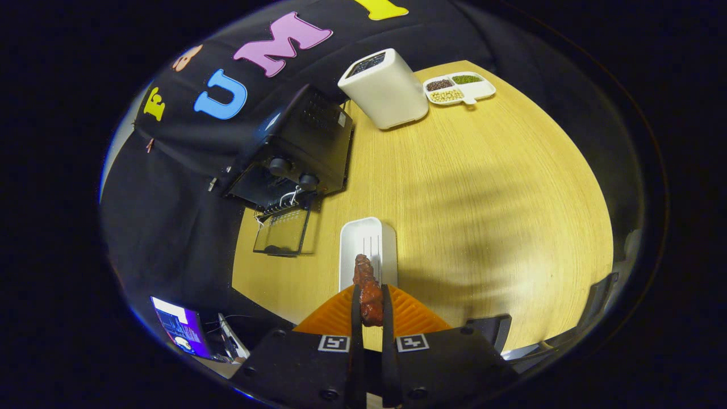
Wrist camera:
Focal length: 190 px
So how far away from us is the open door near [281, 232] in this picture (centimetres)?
Around 45.7 centimetres.

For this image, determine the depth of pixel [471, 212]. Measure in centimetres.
21.6 centimetres or so.

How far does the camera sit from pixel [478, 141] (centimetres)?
Looks like 23.7 centimetres.

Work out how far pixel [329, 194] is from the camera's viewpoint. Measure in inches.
It's roughly 15.8 inches from the lens.

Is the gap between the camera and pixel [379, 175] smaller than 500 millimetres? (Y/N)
Y

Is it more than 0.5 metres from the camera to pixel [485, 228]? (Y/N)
N

